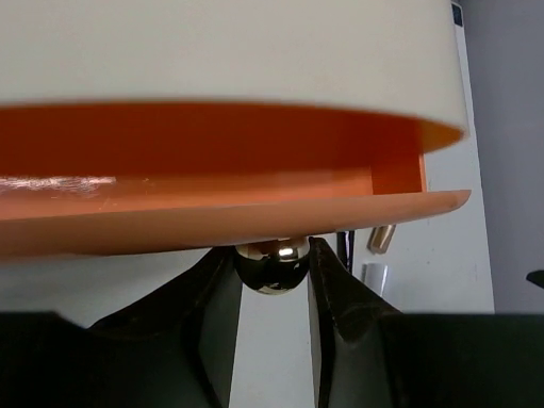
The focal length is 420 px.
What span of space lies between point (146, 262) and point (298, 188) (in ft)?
0.623

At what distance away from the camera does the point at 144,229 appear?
78 mm

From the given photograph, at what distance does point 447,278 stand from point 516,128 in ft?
0.967

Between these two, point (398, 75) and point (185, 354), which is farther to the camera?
point (398, 75)

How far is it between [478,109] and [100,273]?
681mm

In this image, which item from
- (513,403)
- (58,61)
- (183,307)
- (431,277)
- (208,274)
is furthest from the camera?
(431,277)

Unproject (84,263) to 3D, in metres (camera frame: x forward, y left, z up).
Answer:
(0.288, 0.127, -0.040)

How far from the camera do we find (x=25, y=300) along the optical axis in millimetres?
265

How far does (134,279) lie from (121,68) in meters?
0.268

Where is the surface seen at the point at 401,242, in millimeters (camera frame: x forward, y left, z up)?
(522, -164, -48)

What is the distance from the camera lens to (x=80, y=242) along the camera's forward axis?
78mm

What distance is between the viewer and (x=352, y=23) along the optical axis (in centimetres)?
8.4

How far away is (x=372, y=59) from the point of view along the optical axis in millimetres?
87

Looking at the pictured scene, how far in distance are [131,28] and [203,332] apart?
54 millimetres

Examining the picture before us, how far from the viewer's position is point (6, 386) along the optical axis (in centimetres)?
3.2

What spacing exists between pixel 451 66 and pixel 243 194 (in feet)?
0.256

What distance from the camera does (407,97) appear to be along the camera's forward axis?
0.309 ft

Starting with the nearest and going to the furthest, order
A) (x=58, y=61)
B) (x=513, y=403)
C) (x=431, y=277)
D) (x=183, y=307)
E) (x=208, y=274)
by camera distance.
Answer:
(x=513, y=403) → (x=58, y=61) → (x=183, y=307) → (x=208, y=274) → (x=431, y=277)

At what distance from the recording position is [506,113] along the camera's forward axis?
0.685m

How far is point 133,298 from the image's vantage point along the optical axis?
0.308 meters

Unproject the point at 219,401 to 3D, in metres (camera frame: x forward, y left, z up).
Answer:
(0.096, 0.012, -0.045)

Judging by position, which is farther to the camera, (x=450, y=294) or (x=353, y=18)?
(x=450, y=294)

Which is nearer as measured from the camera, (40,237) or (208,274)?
(40,237)
